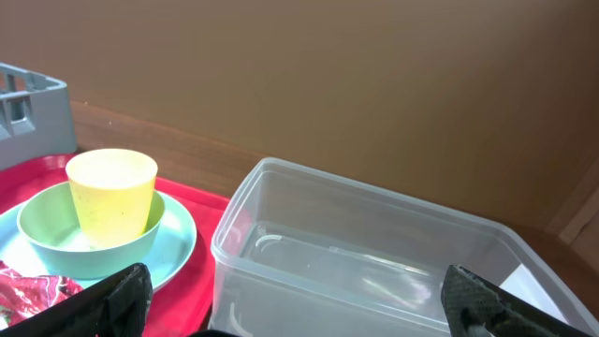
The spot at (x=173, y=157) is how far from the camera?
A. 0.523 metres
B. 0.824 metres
A.
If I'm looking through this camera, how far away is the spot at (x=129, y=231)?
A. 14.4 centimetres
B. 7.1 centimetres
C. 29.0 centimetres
C.
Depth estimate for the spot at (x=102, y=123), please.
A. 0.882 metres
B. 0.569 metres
B.
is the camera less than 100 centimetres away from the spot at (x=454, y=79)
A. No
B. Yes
B.
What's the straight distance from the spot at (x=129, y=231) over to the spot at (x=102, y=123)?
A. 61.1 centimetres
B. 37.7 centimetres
B.
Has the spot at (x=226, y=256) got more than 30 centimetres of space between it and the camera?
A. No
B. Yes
A.
